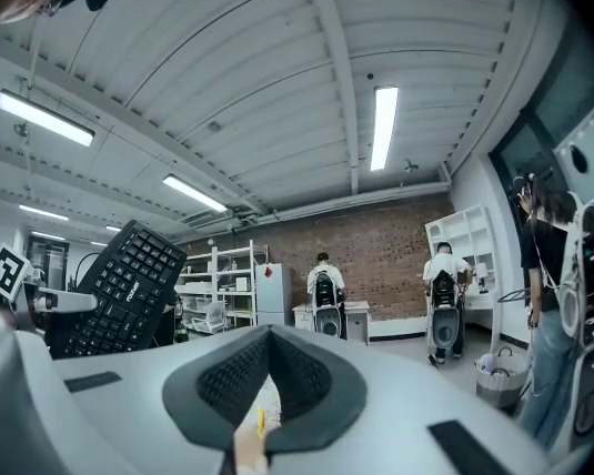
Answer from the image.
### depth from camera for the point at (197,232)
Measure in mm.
Somewhere near 4340 mm.

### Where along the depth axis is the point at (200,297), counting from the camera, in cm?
Somewhere near 320.8 cm.

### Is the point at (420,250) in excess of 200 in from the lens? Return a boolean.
false

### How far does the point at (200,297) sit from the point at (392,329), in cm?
My estimate is 387.0 cm.

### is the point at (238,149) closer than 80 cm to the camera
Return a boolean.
false

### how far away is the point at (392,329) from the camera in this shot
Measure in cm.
It's about 254.1 cm away.

